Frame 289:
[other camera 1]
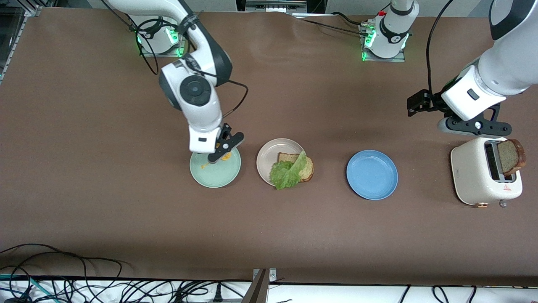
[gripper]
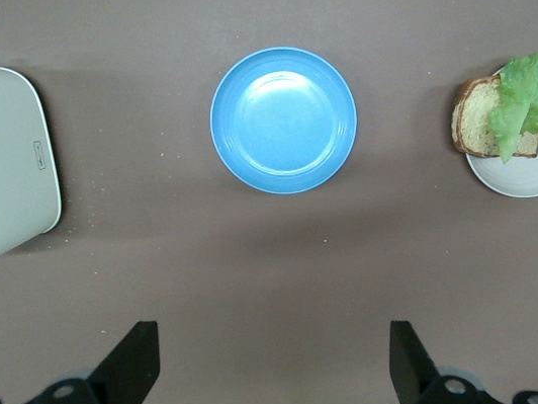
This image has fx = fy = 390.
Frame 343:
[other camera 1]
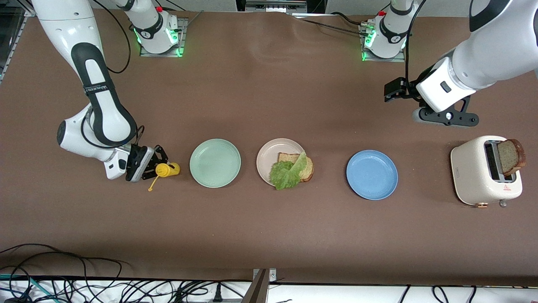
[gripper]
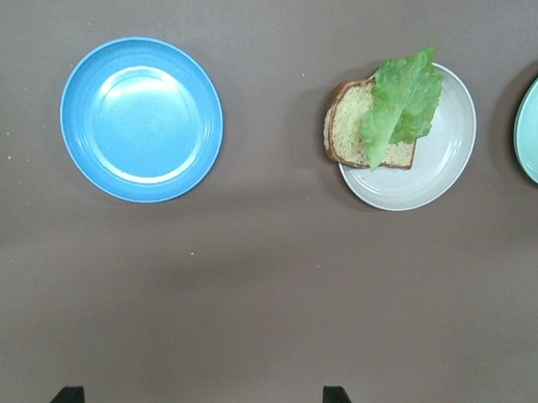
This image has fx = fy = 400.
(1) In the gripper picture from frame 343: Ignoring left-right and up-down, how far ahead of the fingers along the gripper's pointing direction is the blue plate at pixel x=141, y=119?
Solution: 36.7 centimetres.
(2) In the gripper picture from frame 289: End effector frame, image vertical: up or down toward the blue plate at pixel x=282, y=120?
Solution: Up.
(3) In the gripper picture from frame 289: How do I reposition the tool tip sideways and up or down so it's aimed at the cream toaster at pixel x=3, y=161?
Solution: 33.2 centimetres left and 5.9 centimetres up.
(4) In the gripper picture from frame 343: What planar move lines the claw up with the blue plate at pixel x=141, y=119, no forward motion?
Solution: 10.5 centimetres left and 18.9 centimetres up.
